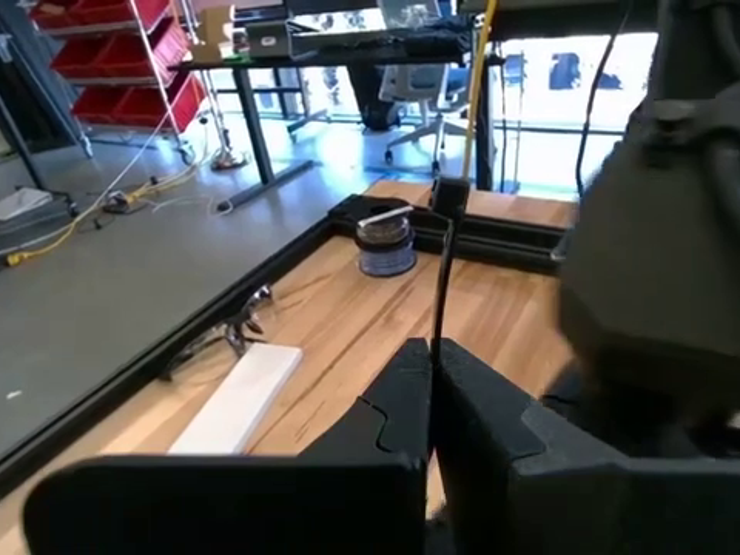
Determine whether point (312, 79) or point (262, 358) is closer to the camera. point (262, 358)
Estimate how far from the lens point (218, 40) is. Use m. 2.43 m
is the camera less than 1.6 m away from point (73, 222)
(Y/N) N
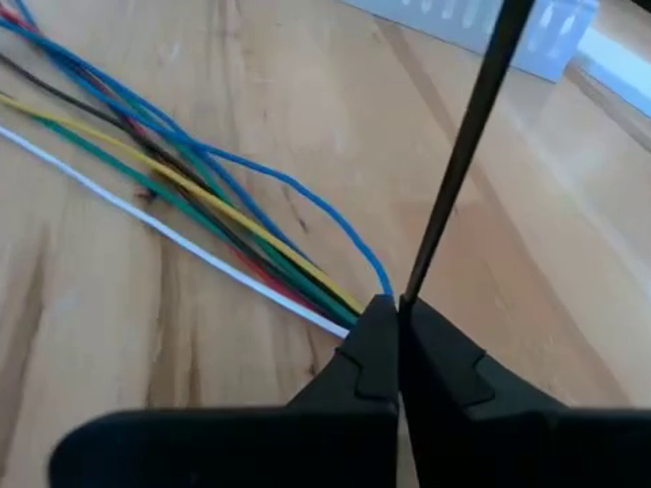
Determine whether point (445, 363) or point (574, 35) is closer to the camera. point (445, 363)
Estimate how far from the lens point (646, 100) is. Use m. 0.28 m
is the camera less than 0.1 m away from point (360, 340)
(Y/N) Y
